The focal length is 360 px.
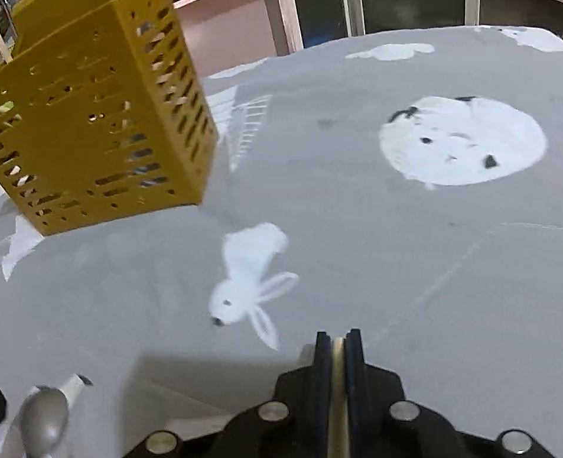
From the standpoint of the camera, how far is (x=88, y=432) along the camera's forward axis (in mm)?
135

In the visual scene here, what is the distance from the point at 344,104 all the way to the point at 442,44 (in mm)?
145

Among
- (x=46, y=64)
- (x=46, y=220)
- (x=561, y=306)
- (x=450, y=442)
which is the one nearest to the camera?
(x=450, y=442)

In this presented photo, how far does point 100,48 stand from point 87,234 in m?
0.13

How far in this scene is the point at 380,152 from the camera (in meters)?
0.21

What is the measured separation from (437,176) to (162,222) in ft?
0.53

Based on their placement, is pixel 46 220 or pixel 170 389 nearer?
pixel 170 389

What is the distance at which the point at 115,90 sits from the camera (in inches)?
6.50

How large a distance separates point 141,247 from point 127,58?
0.11 meters

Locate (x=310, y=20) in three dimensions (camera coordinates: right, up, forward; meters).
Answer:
(0.083, 0.788, 1.220)

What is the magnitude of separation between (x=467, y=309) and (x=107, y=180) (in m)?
0.21

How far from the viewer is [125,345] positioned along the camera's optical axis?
6.40 inches

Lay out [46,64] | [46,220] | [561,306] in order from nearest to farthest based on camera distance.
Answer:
1. [561,306]
2. [46,64]
3. [46,220]

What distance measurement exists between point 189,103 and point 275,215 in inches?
3.71

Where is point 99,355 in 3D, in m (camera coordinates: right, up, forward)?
(-0.095, -0.062, 0.162)

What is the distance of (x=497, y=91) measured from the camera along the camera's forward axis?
0.759 feet

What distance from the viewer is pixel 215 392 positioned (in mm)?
138

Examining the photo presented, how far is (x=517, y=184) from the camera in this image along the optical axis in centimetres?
16.9

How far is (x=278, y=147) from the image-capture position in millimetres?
233

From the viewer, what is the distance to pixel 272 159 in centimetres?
22.7

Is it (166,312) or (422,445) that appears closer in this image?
(422,445)

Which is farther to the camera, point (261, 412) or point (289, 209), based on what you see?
point (289, 209)

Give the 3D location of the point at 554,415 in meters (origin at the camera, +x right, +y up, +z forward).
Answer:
(0.098, -0.069, 0.093)
